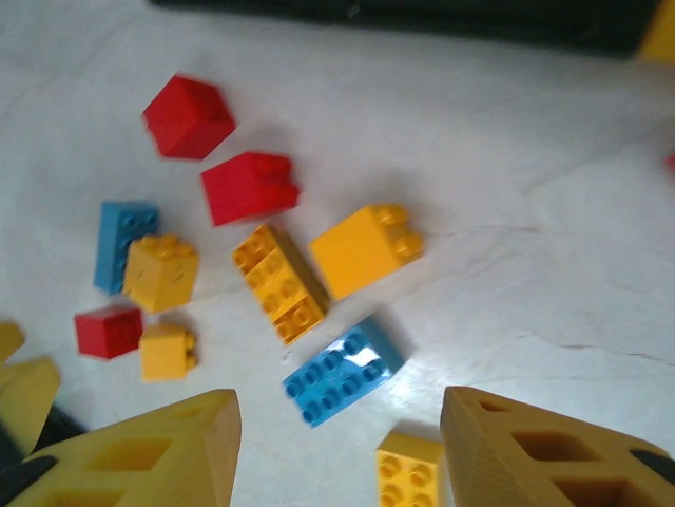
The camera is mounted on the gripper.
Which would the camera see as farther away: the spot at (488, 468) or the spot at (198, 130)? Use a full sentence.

Out of the spot at (488, 468) and the spot at (198, 130), the one further from the camera is the spot at (198, 130).

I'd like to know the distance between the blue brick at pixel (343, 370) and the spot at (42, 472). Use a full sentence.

The actual distance between the blue brick at pixel (343, 370) and the spot at (42, 472) is close to 16.7 cm.

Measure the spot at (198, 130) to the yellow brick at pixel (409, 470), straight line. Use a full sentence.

The spot at (198, 130) and the yellow brick at pixel (409, 470) are 21.4 cm apart.

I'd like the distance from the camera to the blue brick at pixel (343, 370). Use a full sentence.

In this image, the depth of the blue brick at pixel (343, 370) is roughly 21.7 cm.

